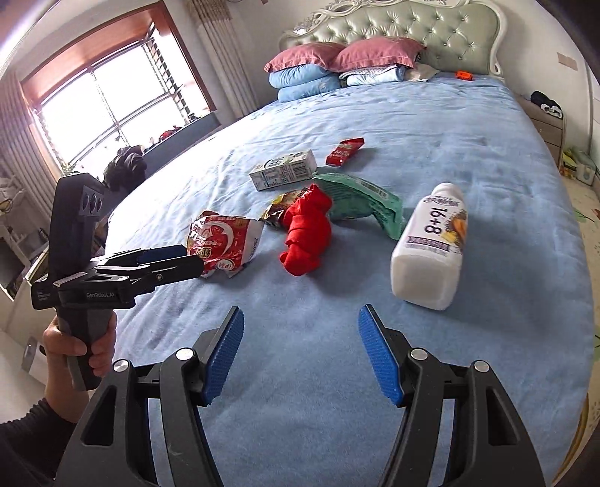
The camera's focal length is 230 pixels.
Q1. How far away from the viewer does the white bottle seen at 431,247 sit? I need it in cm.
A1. about 13.0 cm

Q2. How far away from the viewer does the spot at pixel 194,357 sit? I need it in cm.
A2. about 7.2 cm

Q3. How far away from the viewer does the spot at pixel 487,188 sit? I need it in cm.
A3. about 21.6 cm

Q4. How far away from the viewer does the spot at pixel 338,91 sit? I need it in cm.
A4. about 115.3 cm

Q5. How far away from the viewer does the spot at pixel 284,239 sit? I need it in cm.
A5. about 27.0 cm

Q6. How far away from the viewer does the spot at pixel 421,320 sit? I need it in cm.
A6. about 14.7 cm

